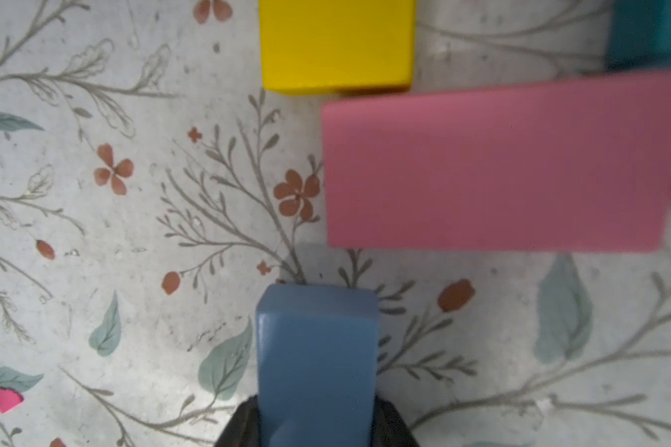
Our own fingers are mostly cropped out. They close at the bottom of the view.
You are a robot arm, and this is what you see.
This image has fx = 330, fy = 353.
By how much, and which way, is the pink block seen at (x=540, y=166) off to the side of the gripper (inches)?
Right 1.5 in.

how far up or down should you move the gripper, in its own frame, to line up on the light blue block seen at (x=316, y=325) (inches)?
Up 1.3 in.

